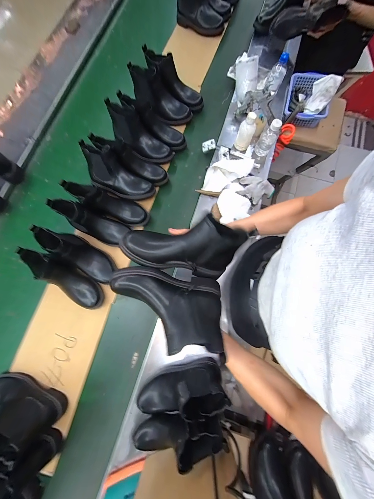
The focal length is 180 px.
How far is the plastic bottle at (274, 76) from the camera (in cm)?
72.9
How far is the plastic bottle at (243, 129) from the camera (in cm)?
65.4
